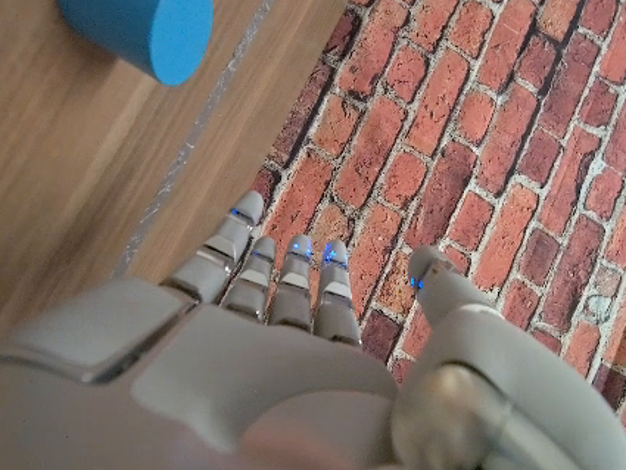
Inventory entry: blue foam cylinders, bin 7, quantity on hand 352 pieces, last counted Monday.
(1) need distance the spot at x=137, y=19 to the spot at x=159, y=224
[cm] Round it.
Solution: 19cm
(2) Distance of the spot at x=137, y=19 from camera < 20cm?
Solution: Yes
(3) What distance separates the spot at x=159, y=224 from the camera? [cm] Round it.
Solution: 28cm
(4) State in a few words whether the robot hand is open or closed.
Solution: Open, with fingers extended
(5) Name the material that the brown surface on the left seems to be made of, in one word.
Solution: Wood
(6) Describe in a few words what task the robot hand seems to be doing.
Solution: Reaching over a surface, holding nothing
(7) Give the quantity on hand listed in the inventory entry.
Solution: 352 pieces
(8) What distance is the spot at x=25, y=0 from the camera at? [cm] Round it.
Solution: 11cm
